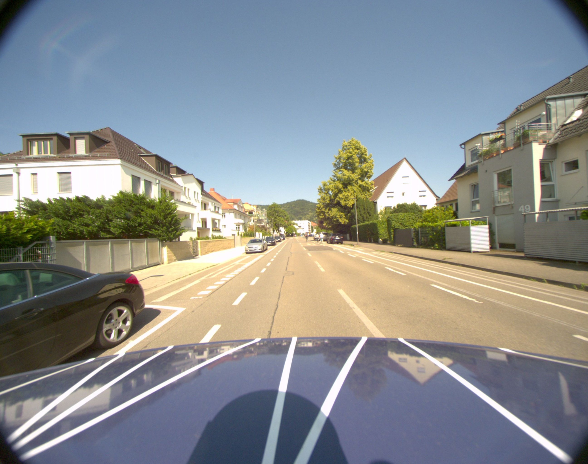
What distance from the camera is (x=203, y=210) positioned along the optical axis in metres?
32.9

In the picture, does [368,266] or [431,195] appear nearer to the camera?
[368,266]

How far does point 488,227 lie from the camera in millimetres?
14201

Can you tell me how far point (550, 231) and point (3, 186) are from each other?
3509cm

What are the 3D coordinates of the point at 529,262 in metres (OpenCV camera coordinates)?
(10.37, 1.26, 9.14)

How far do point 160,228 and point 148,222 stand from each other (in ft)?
2.18

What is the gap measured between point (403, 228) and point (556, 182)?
33.6ft

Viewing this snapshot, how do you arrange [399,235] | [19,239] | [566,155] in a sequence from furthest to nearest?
[399,235] > [566,155] > [19,239]

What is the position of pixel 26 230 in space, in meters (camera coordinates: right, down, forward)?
(-8.04, -0.12, 6.17)

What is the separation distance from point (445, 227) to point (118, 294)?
1738cm

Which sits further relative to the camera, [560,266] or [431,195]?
[431,195]

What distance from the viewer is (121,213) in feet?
36.1

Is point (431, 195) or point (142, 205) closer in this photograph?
point (142, 205)

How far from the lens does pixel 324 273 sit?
28.8 feet

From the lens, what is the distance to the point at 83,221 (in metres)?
11.3

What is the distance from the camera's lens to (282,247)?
85.5 ft

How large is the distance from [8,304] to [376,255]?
1606 cm

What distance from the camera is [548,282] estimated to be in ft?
20.9

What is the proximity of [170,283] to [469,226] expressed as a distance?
713 inches

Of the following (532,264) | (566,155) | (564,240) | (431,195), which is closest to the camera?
(564,240)

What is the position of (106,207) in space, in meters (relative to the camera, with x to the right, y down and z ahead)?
(-10.36, -1.49, 11.34)

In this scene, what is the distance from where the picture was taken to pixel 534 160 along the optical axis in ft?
38.3

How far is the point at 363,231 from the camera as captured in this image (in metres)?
29.8
